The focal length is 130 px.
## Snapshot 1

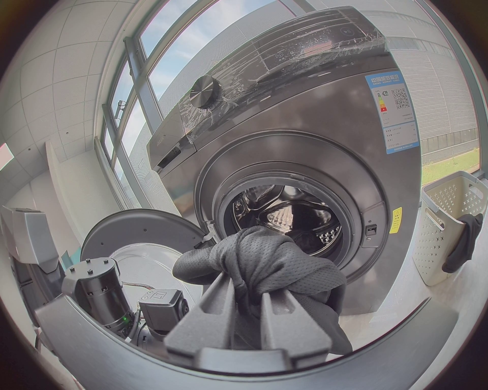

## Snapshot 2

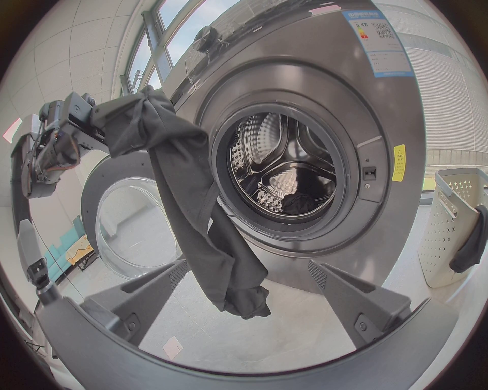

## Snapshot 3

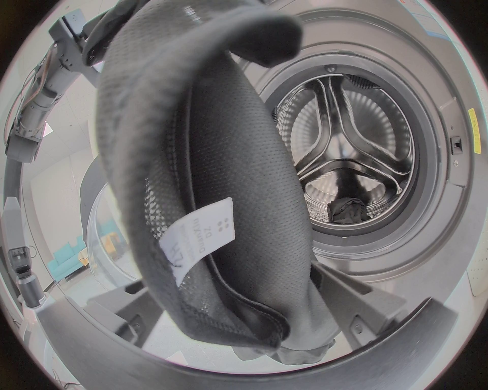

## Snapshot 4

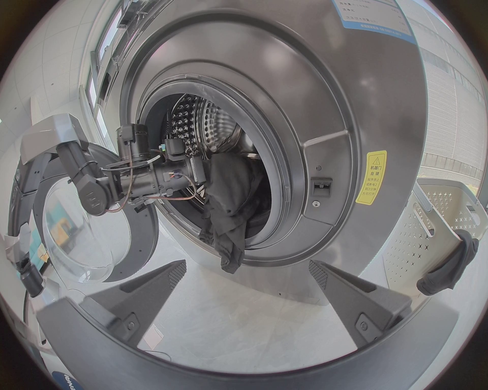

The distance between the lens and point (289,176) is 135 mm.
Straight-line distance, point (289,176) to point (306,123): 55 mm.
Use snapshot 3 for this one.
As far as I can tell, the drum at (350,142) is 321 mm from the camera.
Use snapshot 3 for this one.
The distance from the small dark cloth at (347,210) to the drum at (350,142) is 211 mm.
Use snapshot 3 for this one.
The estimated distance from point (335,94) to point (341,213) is 365 mm.
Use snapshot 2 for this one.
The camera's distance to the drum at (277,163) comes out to 555 mm.
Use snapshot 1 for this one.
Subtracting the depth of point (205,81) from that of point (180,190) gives 176 mm.
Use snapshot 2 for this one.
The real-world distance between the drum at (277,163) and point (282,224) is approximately 287 mm.
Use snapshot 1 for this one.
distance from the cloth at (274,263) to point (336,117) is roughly 190 mm
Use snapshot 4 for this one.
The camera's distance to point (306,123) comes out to 98 mm.
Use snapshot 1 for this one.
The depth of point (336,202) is 194 mm.
